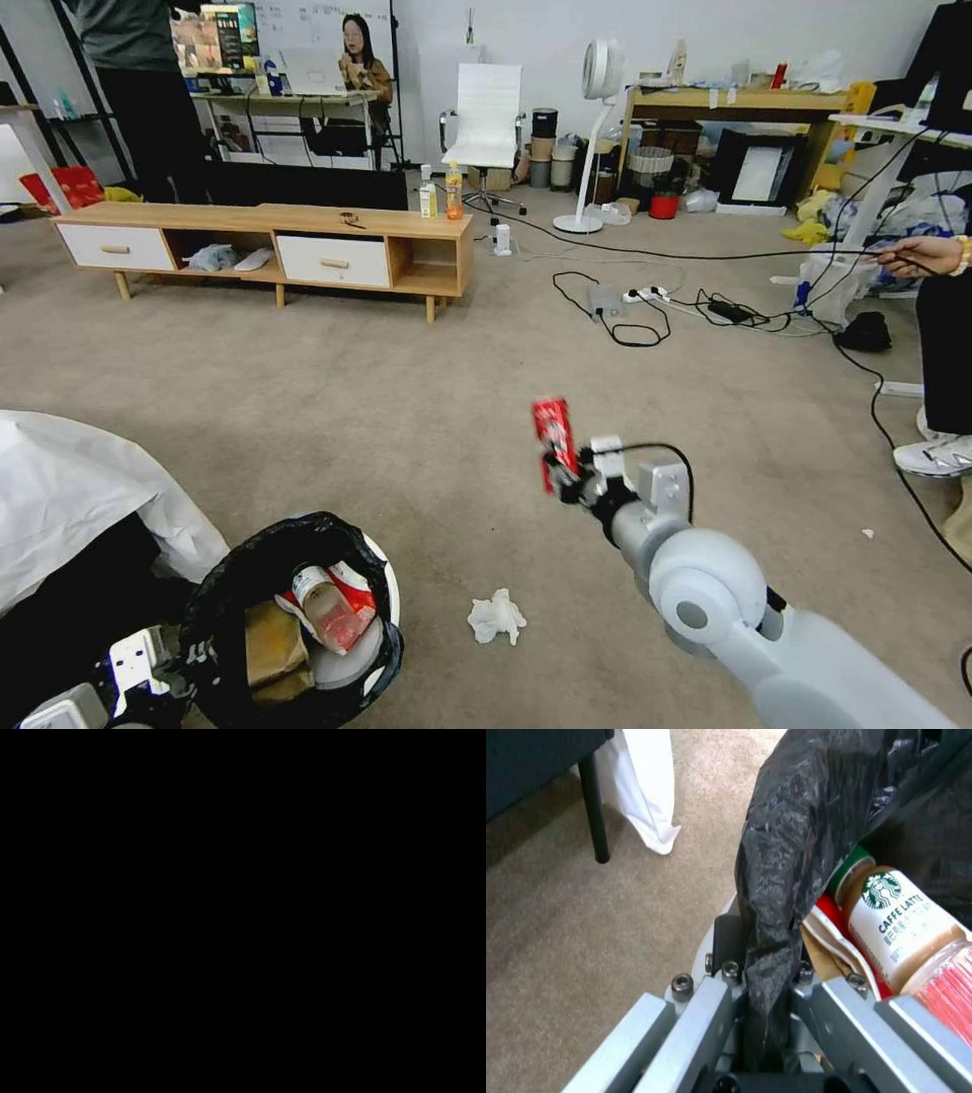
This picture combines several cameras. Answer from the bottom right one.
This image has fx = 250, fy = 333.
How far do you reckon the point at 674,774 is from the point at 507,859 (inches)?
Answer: 14.2 inches
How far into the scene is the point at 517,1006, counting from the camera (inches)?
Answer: 13.6 inches
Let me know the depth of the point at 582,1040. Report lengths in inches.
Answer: 13.8 inches
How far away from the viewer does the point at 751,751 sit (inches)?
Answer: 28.9 inches
